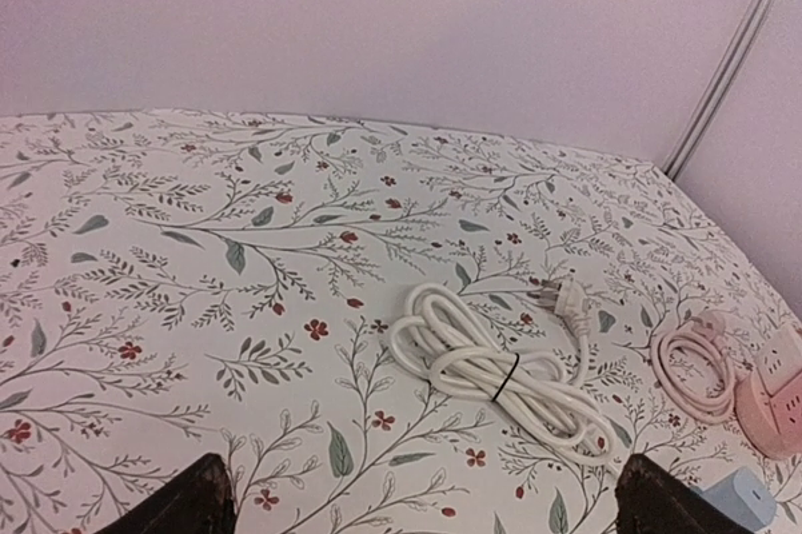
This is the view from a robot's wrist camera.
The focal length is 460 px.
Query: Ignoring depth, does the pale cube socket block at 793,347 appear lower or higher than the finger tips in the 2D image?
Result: higher
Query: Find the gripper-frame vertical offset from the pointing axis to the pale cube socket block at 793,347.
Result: 0.131 m down
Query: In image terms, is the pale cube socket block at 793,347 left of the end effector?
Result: no
